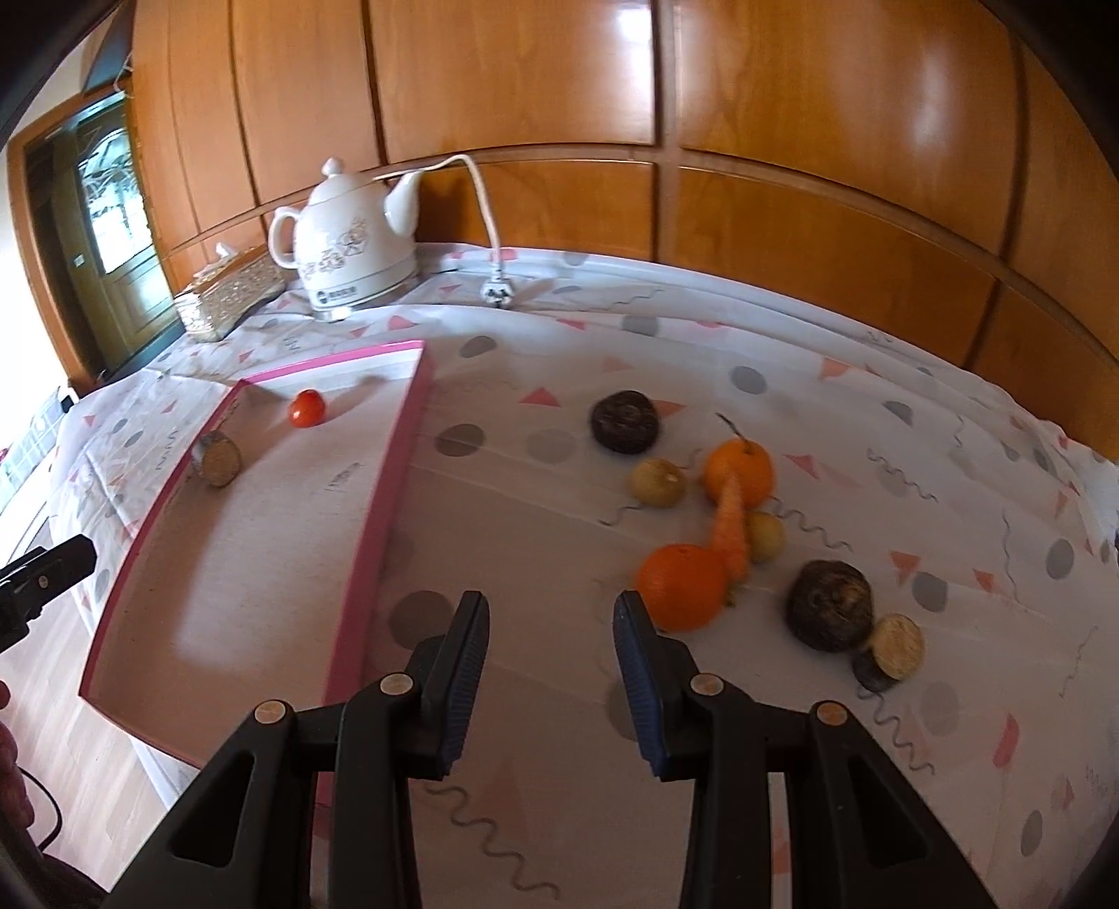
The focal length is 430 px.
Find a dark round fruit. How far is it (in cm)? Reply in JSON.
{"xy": [623, 421], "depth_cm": 24.1}
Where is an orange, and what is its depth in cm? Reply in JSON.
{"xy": [682, 579], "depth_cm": 16.1}
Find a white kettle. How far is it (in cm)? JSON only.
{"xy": [355, 244], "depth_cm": 37.6}
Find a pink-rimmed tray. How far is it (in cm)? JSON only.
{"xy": [243, 594], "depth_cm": 18.5}
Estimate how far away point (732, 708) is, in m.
0.07
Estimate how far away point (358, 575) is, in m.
0.17
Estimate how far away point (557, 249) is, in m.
0.43
